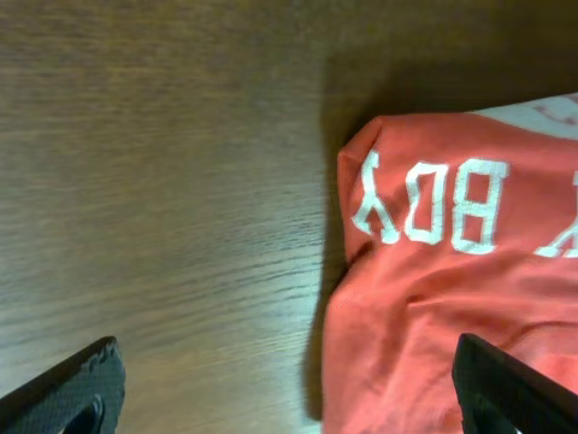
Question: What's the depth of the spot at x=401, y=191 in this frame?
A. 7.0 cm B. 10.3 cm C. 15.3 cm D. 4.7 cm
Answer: C

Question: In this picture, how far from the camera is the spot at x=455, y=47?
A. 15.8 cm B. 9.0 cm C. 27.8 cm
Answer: A

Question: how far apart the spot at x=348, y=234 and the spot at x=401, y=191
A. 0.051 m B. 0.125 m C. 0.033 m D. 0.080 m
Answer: C

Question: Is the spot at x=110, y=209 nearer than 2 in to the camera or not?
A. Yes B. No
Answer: B

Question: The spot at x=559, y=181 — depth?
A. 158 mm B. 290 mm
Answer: A

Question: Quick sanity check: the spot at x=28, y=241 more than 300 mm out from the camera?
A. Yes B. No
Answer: B

